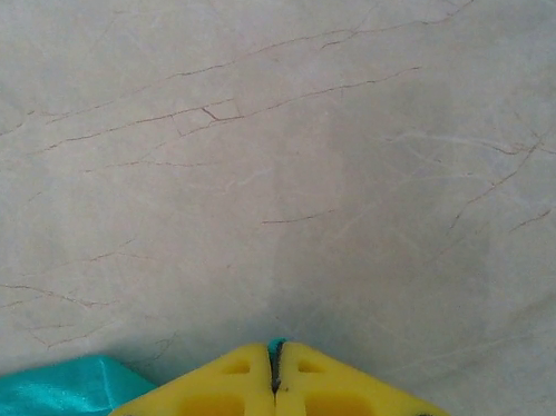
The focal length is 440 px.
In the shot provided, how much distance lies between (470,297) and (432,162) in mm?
33

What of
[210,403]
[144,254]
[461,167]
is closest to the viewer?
[210,403]

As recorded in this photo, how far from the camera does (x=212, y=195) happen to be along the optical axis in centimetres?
11.5

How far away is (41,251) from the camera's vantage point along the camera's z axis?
0.130 m

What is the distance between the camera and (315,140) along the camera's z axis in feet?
0.350

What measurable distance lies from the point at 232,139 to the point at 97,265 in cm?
5.6

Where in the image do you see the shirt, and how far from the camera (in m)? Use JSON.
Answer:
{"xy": [18, 408], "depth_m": 0.138}

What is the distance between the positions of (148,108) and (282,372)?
7.6 cm

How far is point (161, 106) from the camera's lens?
0.114 metres

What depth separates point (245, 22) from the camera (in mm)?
106

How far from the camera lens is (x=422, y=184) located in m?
0.103

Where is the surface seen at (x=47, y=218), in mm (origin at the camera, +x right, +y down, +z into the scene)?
(-69, 3, 128)

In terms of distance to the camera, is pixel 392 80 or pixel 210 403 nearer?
pixel 210 403

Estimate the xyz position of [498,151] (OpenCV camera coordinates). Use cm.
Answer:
(4.9, -1.3, 9.8)

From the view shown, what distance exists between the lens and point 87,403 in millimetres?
130

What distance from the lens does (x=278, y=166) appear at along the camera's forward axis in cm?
11.0

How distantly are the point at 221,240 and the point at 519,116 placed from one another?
7.7 cm

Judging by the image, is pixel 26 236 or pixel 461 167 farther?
pixel 26 236
